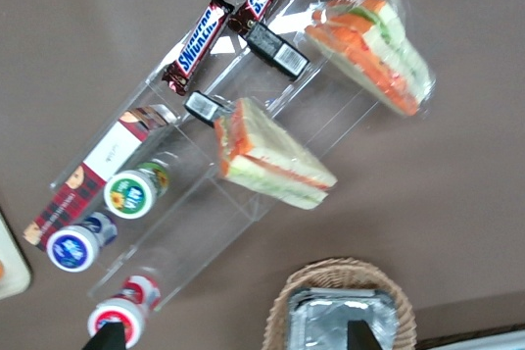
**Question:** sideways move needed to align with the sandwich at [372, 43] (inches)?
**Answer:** right 3.9 in

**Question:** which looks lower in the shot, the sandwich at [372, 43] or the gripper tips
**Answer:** the gripper tips

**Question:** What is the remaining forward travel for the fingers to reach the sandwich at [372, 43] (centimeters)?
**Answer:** about 18.3 cm

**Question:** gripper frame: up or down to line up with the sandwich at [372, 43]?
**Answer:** up

